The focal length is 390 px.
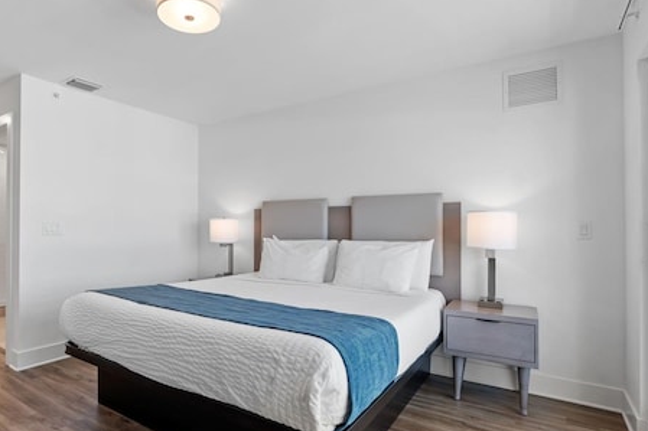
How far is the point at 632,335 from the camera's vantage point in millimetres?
2643

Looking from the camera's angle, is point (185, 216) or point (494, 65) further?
point (185, 216)

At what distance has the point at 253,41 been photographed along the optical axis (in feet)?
9.19

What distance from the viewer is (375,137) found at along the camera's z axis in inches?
149

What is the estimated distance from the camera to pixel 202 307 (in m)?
2.18

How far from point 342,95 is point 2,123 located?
10.5 ft

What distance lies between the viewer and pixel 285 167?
4.32 metres

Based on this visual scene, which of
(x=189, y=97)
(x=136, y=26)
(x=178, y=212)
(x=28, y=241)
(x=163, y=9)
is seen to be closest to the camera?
(x=163, y=9)

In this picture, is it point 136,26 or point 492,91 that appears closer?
point 136,26

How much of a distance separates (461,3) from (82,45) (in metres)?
2.57

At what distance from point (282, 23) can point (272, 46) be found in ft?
1.14

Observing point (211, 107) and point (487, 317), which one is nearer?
point (487, 317)

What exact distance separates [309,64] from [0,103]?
2884 mm

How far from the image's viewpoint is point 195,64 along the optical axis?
3.14 metres

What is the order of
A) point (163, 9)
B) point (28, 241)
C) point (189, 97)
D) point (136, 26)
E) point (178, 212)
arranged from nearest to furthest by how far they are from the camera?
point (163, 9), point (136, 26), point (28, 241), point (189, 97), point (178, 212)

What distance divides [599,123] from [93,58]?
12.3ft

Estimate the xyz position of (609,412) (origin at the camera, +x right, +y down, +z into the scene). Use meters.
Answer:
(1.86, 1.32, 2.84)

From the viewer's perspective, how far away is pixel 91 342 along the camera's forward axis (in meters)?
2.21

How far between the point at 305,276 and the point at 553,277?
1.87 meters

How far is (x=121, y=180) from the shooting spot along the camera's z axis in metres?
3.97

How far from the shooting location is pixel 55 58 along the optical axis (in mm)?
2849

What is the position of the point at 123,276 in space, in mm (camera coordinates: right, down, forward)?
(-2176, 654, 3965)

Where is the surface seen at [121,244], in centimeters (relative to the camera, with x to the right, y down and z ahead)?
(-219, 31, 396)
